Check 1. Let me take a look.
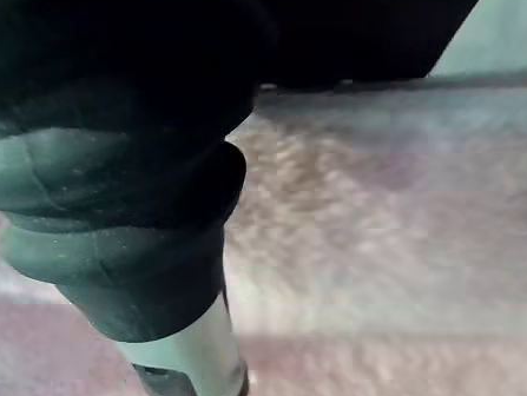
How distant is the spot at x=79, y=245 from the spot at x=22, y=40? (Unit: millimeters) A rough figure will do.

31 mm.

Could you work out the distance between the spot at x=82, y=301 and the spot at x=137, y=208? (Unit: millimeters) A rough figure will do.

19 mm.

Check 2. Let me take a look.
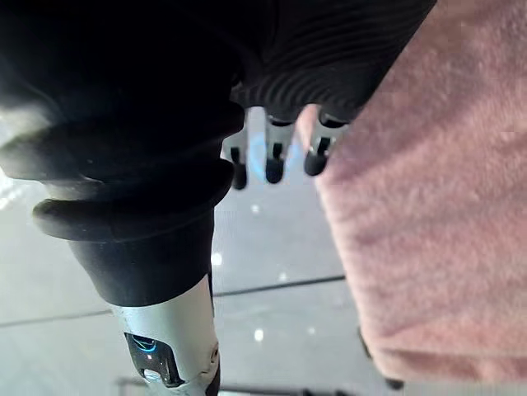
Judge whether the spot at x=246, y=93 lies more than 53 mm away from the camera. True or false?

True.

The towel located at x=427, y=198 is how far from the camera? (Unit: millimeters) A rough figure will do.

204 mm.

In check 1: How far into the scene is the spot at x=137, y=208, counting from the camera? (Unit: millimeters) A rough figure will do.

61 mm.

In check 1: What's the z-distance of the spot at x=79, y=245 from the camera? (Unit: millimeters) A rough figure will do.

60 mm.

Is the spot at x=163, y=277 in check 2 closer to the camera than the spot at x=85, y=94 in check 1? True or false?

False.

